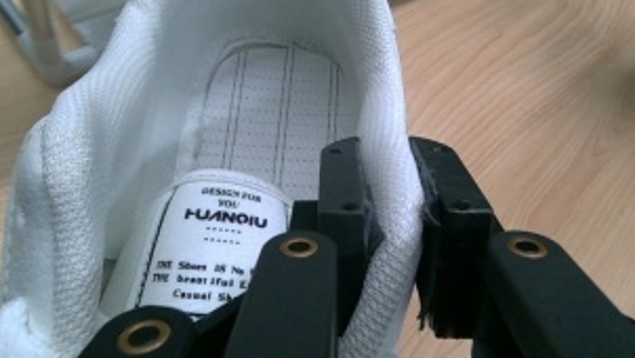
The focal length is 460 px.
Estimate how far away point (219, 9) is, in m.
0.166
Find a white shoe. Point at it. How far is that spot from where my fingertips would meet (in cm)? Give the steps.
Where the fingertips would meet: pixel (379, 178), depth ≈ 11.2 cm
White shoe: pixel (244, 72), depth ≈ 17.8 cm
Forward = object depth - fingertip depth = 17.8 - 11.2 = 6.6 cm
Right of the fingertips ≈ -4.6 cm
Down from the fingertips ≈ -4.0 cm
Straight-line distance = √(forward² + right² + down²) = √(6.6² + (-4.6)² + (-4.0)²) = 9.0 cm
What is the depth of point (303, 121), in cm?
17.3
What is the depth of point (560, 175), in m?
0.347
